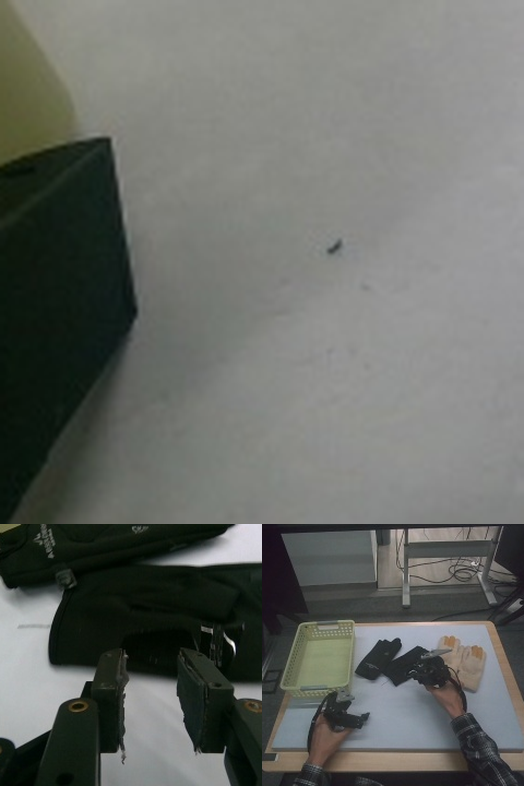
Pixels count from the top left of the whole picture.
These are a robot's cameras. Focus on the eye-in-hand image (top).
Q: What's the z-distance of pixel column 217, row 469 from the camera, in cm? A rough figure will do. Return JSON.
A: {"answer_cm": 10}
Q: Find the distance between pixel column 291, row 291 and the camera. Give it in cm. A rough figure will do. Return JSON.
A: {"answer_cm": 10}
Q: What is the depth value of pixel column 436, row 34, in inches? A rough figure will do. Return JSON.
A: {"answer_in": 4}
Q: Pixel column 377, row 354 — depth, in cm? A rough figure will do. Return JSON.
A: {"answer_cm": 10}
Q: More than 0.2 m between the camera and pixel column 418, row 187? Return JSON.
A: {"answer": false}
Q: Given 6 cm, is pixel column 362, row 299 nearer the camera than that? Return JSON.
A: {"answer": false}
